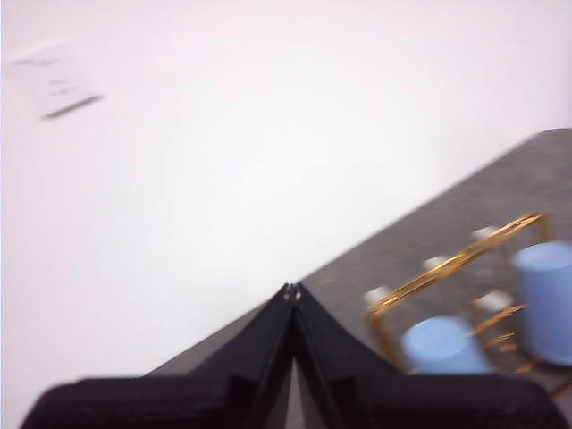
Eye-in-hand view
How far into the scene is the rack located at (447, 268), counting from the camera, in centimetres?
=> 42.1
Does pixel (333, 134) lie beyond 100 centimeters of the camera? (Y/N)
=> N
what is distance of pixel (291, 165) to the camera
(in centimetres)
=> 78.3
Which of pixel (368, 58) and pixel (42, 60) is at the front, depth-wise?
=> pixel (42, 60)
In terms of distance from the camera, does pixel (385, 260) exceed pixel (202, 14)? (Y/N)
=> Y
